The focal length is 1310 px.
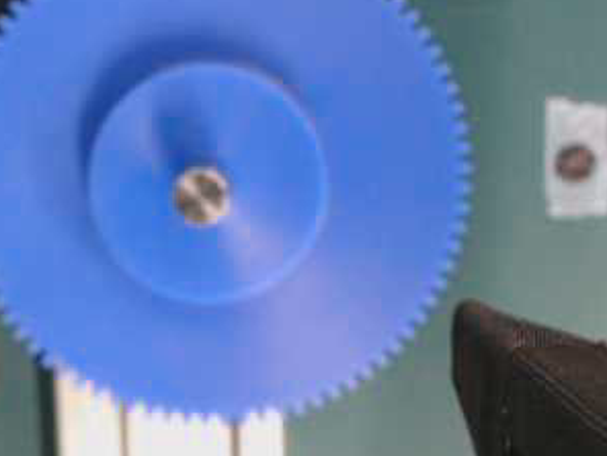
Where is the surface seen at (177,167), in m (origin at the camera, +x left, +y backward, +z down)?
(0.027, -0.282, -0.013)

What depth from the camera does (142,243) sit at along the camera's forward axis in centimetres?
28.6

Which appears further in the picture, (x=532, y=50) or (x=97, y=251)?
(x=532, y=50)

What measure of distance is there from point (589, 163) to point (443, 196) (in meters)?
0.068

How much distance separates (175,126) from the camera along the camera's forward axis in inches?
11.10

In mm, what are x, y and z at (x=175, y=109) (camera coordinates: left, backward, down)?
(28, -282, -25)

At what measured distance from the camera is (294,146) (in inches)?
11.17

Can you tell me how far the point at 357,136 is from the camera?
0.291 meters

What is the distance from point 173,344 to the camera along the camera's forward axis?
0.979ft

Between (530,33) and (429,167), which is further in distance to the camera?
(530,33)

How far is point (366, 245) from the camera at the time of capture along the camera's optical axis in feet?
0.966

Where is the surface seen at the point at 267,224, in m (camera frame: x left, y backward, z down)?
(0.008, -0.286, -0.001)

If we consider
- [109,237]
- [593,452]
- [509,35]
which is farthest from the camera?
[509,35]

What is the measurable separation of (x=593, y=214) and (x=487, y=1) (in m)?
0.063

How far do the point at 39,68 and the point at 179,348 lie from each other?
0.230 feet

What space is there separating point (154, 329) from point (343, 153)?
2.32 inches

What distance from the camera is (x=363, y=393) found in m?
0.356

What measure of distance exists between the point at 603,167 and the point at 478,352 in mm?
210

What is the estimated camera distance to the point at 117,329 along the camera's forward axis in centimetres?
29.8

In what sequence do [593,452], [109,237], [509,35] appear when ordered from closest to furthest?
[593,452], [109,237], [509,35]

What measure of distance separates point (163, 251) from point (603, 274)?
0.130m

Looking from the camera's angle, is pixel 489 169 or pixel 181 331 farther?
pixel 489 169

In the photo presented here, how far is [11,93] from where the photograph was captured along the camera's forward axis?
289 mm
